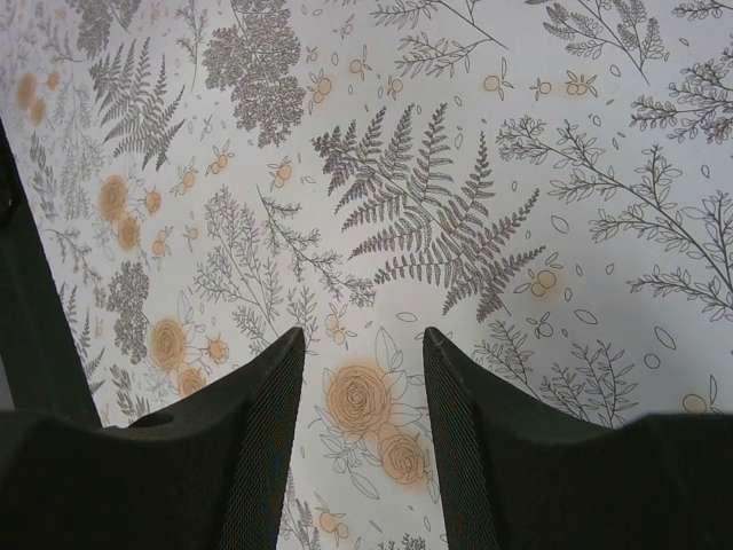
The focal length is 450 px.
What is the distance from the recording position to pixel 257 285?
0.30m

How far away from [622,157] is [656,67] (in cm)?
4.2

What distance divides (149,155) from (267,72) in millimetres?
132

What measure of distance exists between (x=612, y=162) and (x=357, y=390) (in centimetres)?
17.7

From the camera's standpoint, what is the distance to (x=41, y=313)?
1.440 ft

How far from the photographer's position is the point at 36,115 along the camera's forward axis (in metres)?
0.47

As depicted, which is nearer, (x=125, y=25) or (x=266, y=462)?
(x=266, y=462)

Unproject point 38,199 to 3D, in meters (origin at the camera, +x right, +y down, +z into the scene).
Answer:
(-0.336, -0.082, 0.455)

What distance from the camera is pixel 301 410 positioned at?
0.923 ft

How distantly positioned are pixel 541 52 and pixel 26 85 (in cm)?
52.9

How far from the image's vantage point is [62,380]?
414 millimetres

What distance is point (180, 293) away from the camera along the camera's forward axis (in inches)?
13.45

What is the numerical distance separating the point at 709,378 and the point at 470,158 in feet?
0.48

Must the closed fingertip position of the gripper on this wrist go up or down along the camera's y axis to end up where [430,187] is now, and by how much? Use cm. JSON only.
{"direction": "up", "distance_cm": 7.0}

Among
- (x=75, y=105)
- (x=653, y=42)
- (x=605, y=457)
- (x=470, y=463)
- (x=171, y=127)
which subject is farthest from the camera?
(x=75, y=105)

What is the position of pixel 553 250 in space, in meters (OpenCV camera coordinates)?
(0.090, -0.014, 0.215)

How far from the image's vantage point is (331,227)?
278mm

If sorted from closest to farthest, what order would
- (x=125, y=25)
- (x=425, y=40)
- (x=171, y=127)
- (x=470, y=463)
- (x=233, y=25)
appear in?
(x=470, y=463), (x=425, y=40), (x=233, y=25), (x=171, y=127), (x=125, y=25)

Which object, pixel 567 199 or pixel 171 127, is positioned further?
pixel 171 127

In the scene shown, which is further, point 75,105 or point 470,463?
point 75,105

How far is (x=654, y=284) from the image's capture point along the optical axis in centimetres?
19.4

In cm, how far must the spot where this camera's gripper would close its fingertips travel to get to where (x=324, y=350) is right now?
13.0

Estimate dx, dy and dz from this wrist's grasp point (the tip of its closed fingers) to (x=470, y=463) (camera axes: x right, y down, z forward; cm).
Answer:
(2.0, 1.4, -6.9)

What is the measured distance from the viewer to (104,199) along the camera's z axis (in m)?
0.40

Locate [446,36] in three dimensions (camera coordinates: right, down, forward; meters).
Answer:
(0.044, -0.135, 0.248)

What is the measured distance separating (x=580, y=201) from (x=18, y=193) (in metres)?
0.55

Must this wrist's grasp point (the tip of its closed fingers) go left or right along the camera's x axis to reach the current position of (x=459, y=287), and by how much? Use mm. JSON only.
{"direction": "right", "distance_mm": 50}
